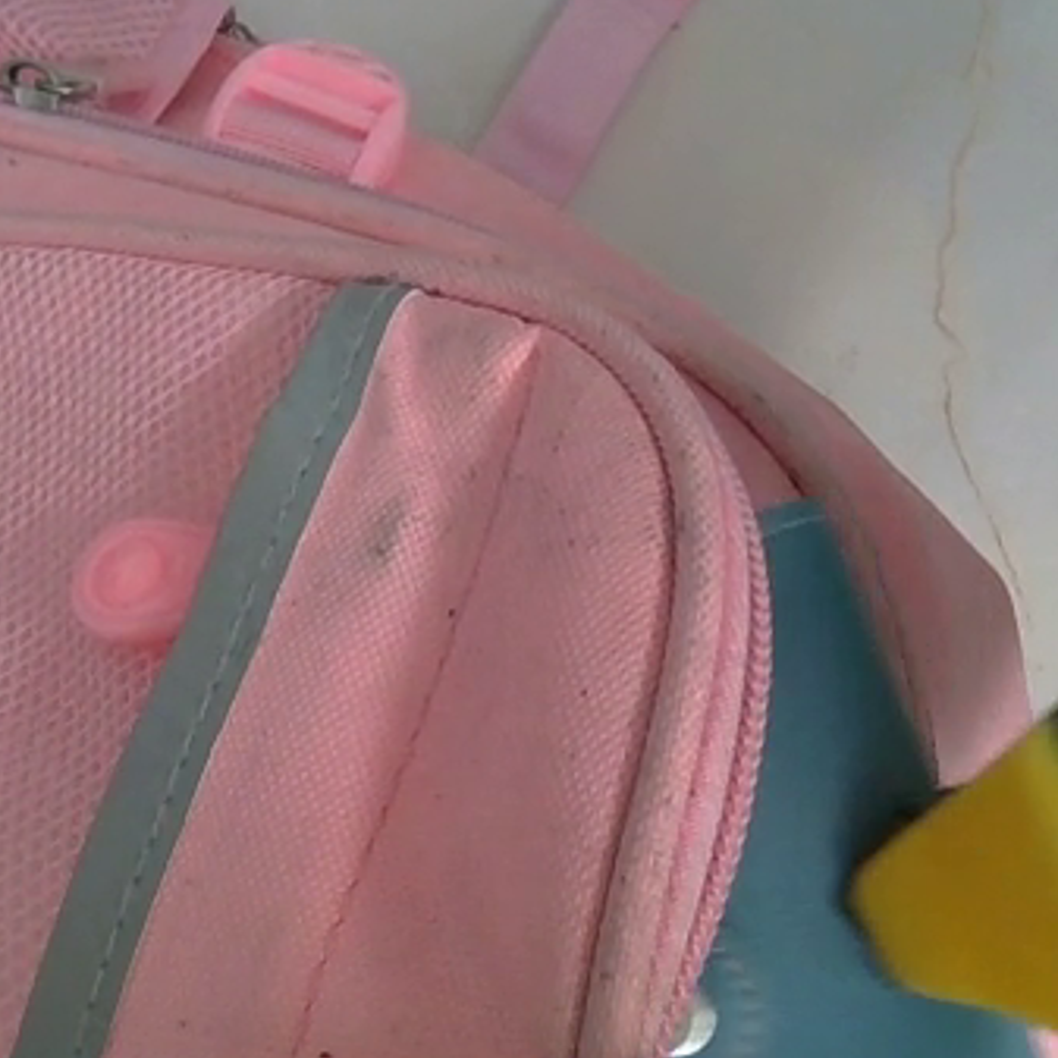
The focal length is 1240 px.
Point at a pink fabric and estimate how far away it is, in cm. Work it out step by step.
Location: (550, 130)
Endpoints: (546, 33), (633, 88)
Apparent span = sqrt((633 - 546)^2 + (88 - 33)^2) = 103 px
True span ≈ 2.8 cm
Distance from the camera = focal length * true span / apparent span = 1240 * 2.8 / 103 = 33.7 cm
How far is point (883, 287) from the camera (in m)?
0.335
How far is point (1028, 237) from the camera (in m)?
0.344
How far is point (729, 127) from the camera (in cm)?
33.4
